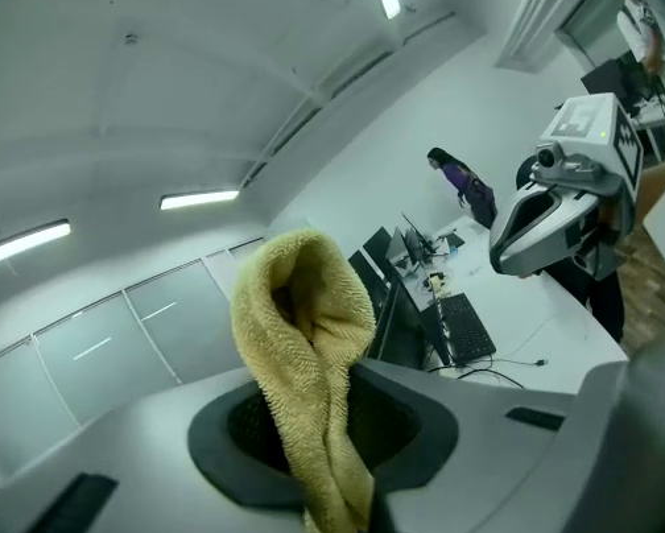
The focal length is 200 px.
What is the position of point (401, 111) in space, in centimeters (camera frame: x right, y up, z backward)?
(111.4, 236.1, -255.4)

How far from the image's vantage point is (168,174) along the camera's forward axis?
2.23m

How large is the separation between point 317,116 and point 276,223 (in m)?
2.20

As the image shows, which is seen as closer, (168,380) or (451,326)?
(451,326)

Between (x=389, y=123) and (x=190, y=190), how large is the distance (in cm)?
350.8

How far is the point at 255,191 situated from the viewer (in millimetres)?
3946

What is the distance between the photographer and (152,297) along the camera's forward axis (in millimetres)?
1863

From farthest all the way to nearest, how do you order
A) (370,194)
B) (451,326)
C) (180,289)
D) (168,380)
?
(370,194), (180,289), (168,380), (451,326)

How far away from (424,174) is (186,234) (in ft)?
12.29

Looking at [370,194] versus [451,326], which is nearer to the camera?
[451,326]

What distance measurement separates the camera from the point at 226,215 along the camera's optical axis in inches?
132.04

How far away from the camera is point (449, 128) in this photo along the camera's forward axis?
240.6 cm

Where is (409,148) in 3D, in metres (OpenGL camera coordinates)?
(1.202, 1.779, -2.705)

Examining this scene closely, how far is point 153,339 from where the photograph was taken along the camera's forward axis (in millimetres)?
1676

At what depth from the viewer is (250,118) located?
7.869 ft

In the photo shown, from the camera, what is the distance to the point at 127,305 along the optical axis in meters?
1.58

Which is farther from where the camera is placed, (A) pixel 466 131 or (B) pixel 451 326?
(A) pixel 466 131

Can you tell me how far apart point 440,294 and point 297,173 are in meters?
3.33

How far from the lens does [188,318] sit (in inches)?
82.84

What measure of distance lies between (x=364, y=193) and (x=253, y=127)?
2100 millimetres

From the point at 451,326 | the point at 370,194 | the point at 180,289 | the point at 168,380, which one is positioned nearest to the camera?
the point at 451,326

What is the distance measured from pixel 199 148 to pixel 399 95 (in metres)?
3.06

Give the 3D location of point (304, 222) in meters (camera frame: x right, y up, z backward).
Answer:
(-0.535, 0.850, -3.726)
